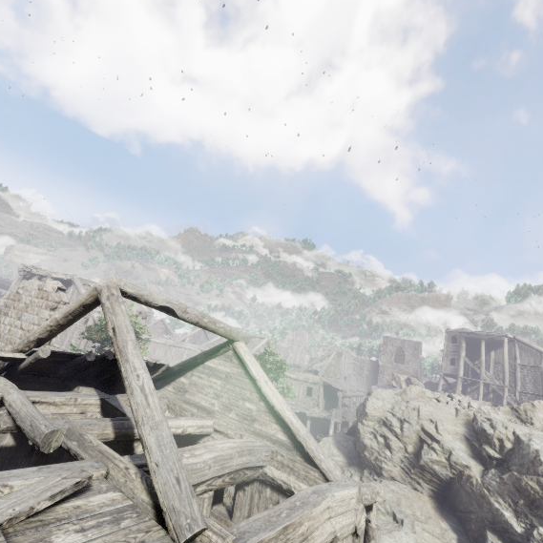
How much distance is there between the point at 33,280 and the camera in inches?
458

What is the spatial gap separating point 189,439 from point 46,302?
7085mm

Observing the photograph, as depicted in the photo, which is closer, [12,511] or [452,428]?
[12,511]

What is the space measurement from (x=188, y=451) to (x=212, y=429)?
3100 millimetres

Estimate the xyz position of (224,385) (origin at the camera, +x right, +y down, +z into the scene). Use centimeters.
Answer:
(-154, 370, 993)

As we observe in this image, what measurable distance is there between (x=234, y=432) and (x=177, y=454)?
491cm

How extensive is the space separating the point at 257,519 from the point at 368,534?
234 inches

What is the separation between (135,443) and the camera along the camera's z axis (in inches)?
295

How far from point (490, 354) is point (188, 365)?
40248 millimetres

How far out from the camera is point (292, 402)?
103ft

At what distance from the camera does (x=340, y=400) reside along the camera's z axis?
3056cm

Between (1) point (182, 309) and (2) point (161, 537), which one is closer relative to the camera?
(2) point (161, 537)

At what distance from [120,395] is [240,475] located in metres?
4.49

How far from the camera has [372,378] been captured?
55.2 m

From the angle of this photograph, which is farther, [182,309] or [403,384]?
[403,384]

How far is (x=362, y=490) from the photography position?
7103mm

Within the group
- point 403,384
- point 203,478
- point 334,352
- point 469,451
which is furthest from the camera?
point 403,384

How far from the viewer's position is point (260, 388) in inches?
359

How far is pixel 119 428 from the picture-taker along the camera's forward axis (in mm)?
6981

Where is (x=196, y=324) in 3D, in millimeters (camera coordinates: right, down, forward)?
(-2253, 1608, 9018)

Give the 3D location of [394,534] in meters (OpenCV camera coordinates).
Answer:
(4.65, 10.06, 12.01)

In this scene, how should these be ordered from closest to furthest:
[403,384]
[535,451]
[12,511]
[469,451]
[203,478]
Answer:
[12,511]
[203,478]
[535,451]
[469,451]
[403,384]

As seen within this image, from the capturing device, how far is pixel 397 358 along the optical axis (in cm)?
5810
